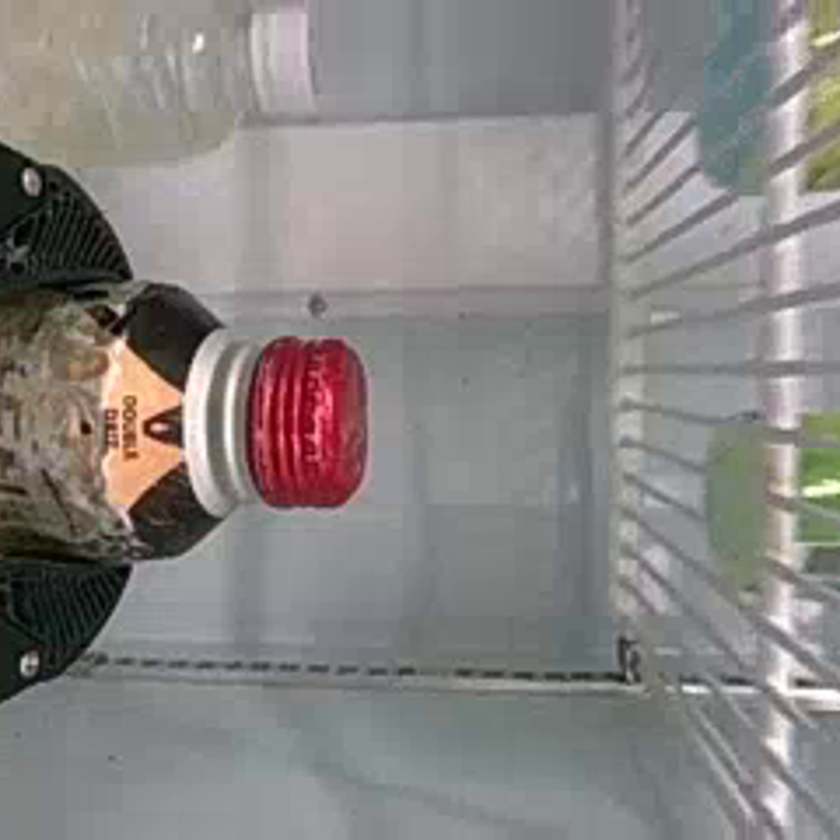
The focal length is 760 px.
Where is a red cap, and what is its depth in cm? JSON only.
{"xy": [306, 421], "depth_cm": 16.0}
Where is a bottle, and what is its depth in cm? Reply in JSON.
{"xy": [12, 425], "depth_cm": 15.8}
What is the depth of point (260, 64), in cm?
23.1
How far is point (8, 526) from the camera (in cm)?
16.8
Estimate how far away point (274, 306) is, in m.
0.39
